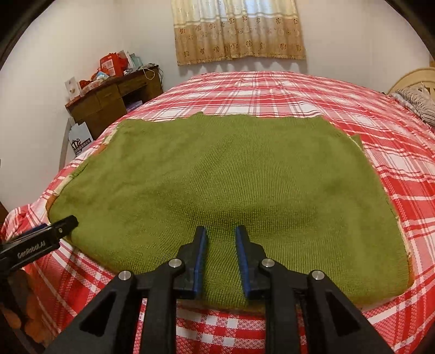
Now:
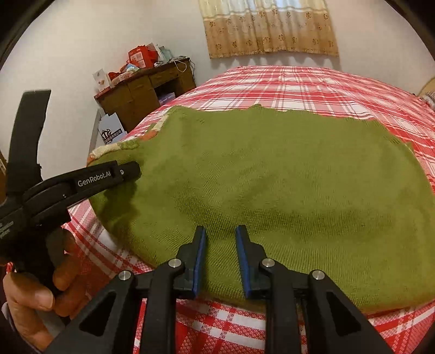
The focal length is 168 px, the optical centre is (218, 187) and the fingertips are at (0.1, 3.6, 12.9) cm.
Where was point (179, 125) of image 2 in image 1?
[122, 138]
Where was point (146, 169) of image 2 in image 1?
[99, 180]
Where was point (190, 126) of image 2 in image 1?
[132, 138]
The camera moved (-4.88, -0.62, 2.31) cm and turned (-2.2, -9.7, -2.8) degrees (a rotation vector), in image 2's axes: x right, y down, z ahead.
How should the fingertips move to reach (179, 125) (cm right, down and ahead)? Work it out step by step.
Match in image 1: (122, 138)
Lens distortion: too large to triangulate
Depth ≈ 23.7 cm
Right of the camera ≈ -6.1 cm
Down from the camera ≈ -9.4 cm
From the fingertips = (right, down, depth) − fingertips = (-6.1, -9.4, 23.7) − (0.1, 3.6, 12.9) = (-6.2, -13.0, 10.8) cm
Between the fingers? no
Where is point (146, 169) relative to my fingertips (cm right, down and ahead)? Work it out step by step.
Match in image 1: (99, 180)
Lens distortion: too large to triangulate
Depth ≈ 17.9 cm
Right of the camera ≈ -8.3 cm
Down from the camera ≈ -2.0 cm
From the fingertips = (right, down, depth) − fingertips = (-8.3, -2.0, 17.9) − (0.1, 3.6, 12.9) = (-8.4, -5.6, 5.0) cm
Between the fingers? no
